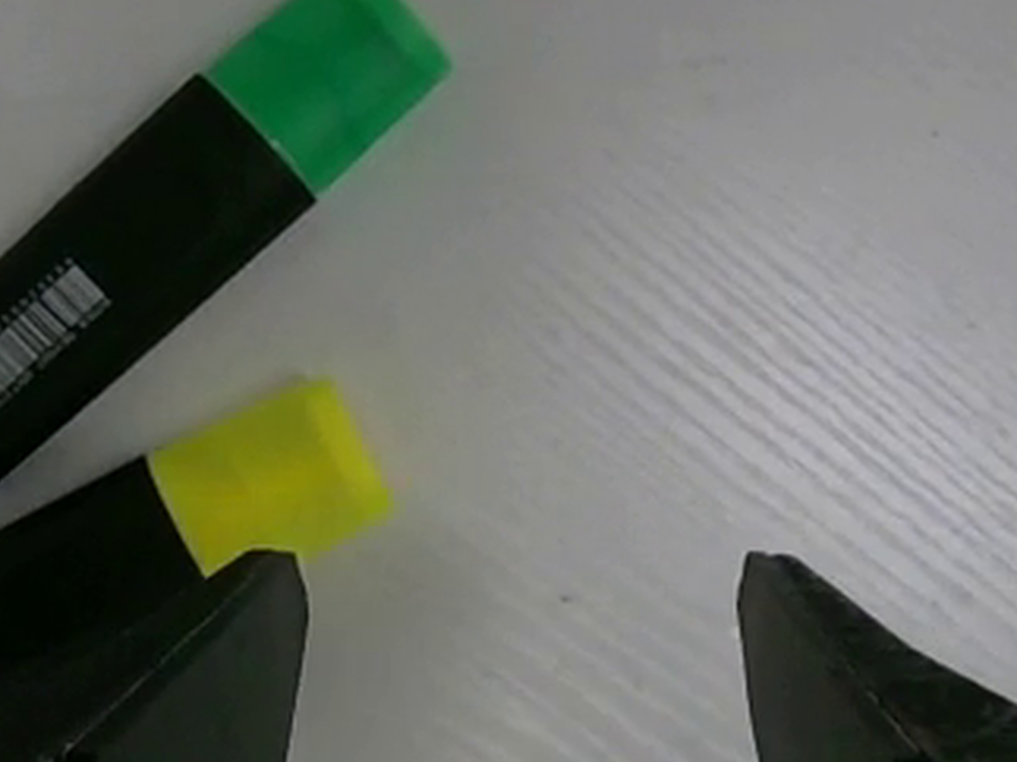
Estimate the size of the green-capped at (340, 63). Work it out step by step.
Real span ≈ 3.2 cm
Opposite edges: (262, 134), (404, 5)
Apparent span = √((404 − 262)² + (134 − 5)²) = 192 px
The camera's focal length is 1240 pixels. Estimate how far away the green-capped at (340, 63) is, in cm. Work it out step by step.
Depth = focal length × real span / apparent span = 1240 × 3.2 / 192 = 20.7 cm
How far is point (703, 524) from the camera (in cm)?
22.5
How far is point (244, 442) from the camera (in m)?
0.198
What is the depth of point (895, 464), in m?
0.232
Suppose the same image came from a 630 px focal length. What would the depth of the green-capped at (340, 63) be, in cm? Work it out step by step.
Depth = focal length × real span / apparent span = 630 × 3.2 / 192 = 10.5 cm
